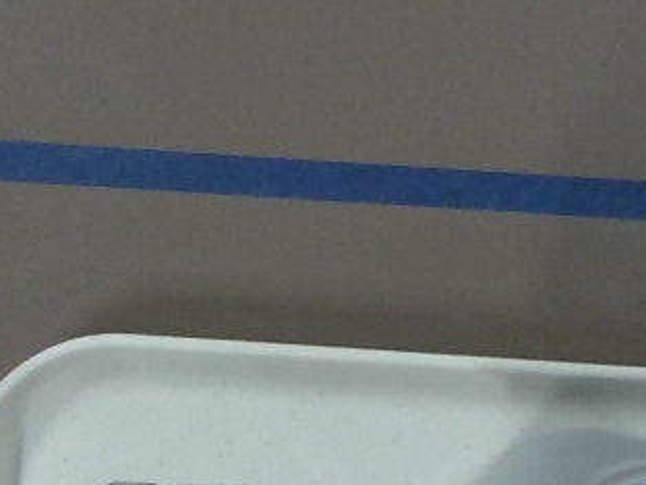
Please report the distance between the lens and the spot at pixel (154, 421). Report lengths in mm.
Around 233 millimetres.
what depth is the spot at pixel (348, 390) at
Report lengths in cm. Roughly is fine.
About 23 centimetres.
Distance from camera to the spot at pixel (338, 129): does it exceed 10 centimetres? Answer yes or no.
Yes.
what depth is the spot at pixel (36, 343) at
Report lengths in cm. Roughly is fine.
24 centimetres.
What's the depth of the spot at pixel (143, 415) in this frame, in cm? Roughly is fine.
Roughly 23 centimetres from the viewpoint.
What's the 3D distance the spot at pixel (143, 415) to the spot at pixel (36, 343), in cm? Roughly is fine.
About 3 centimetres.
